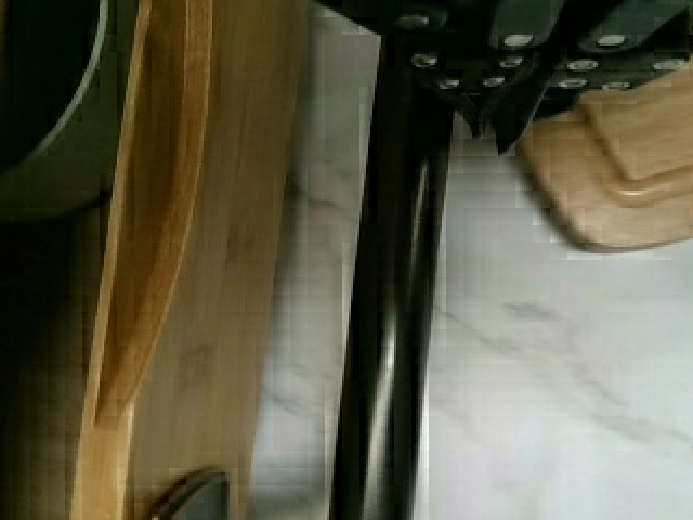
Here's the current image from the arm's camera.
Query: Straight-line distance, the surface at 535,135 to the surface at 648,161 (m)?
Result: 0.039
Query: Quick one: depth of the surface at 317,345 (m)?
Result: 0.244
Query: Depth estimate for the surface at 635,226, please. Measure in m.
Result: 0.226
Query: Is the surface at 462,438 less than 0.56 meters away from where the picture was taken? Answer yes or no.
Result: Yes
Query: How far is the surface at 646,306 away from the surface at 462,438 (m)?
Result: 0.080
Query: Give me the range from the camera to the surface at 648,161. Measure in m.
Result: 0.226
